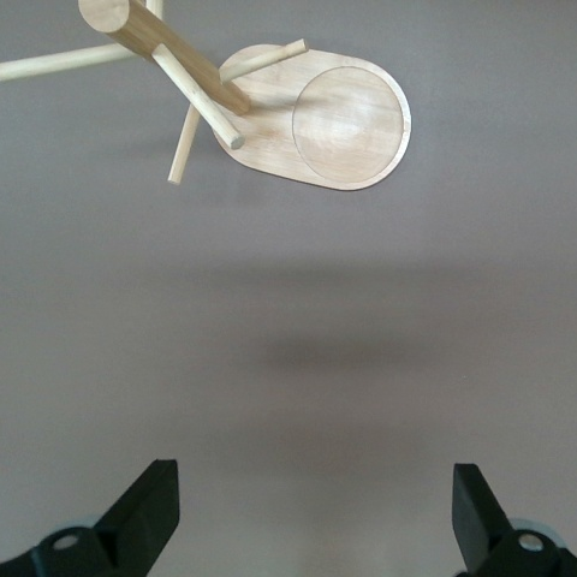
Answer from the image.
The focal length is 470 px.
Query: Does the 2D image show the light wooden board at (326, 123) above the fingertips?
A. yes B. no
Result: A
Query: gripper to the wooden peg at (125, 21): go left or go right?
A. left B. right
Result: A
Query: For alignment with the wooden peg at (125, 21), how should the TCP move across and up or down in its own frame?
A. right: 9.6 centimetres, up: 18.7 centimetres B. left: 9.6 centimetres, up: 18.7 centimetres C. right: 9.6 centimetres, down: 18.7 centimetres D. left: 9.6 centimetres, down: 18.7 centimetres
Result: B
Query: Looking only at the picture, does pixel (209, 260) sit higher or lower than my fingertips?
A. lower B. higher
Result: B
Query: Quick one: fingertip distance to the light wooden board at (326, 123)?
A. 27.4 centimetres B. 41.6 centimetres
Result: B
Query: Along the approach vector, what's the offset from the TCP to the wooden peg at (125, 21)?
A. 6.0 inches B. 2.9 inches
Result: B
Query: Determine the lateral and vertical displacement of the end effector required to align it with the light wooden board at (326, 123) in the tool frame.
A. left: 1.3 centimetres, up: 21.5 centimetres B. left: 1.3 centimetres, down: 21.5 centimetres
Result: A
